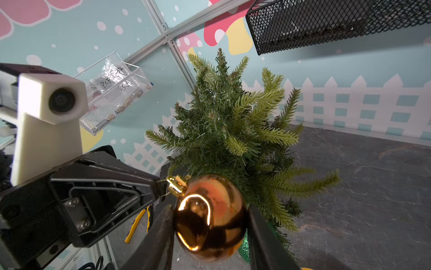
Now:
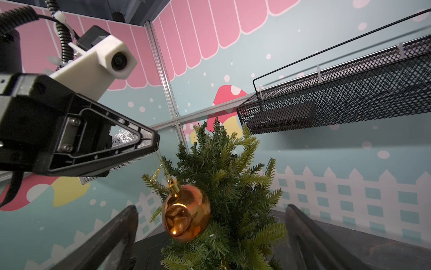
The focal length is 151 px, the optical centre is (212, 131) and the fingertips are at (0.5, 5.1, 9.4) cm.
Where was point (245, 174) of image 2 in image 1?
[263, 130]
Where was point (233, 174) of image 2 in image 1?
[250, 131]
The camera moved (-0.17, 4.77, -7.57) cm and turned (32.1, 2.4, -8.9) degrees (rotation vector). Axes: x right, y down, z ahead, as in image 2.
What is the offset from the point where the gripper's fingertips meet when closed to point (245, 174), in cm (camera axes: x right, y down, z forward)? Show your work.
In image 1: (263, 130)
Lens distortion: small
Without the rotation = (263, 130) rotated by (-32.1, -2.4, 8.9) degrees = (257, 233)
Disparity in y = 233 - 174 = 59 px
Pixels from centre = 233 - 131 = 102 px
Depth = (focal length · move down - pixels from centre · move ahead) / disparity = (151 · 4.77 - 102 · (-7.57)) / 59 = (720.27 - (-772.14)) / 59 = 1492.41 / 59 = 25.3 cm
Right of the camera ≈ 5.6 cm
Down from the camera ≈ 6.8 cm
From the fingertips = (right, down, depth) - fingertips = (5.6, 6.8, 25.3) - (0.5, 5.1, 9.4) = (5.1, 1.7, 15.9) cm
Between the fingers? no
